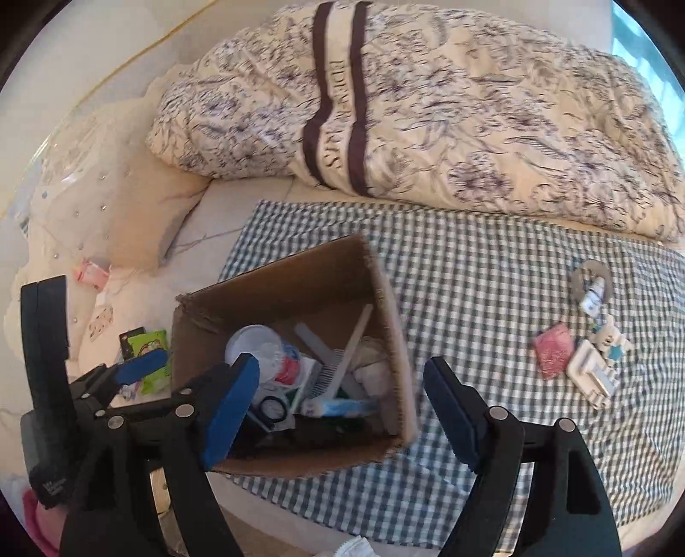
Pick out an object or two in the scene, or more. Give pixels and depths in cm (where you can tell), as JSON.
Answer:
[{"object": "grey ring", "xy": [582, 274]}, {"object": "white rectangular case", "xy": [593, 379]}, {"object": "small white bottle", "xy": [593, 298]}, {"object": "white comb", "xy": [332, 366], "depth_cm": 34.1}, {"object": "pink square packet", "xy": [552, 349], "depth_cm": 27.3}]

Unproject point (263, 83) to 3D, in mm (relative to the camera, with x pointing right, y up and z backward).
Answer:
(-199, 519, -498)

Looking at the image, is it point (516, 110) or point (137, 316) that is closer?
point (516, 110)

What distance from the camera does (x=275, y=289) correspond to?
1.071 feet

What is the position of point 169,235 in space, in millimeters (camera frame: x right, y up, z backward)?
(-452, 142, -579)

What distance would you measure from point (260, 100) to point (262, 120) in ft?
0.403

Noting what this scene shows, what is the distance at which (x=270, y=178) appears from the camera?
58.7 cm

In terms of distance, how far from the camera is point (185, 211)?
0.619 meters

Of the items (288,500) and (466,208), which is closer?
(288,500)

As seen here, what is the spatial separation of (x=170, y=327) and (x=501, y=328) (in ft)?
2.028

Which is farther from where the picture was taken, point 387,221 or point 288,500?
point 387,221

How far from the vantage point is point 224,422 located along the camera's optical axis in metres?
0.074

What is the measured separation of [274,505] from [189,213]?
0.725 m

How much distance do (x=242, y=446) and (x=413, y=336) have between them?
0.879 ft

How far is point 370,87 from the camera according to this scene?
45.4 centimetres

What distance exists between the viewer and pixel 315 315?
0.393m

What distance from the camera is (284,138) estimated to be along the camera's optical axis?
421 mm

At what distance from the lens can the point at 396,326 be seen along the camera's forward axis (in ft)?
0.817
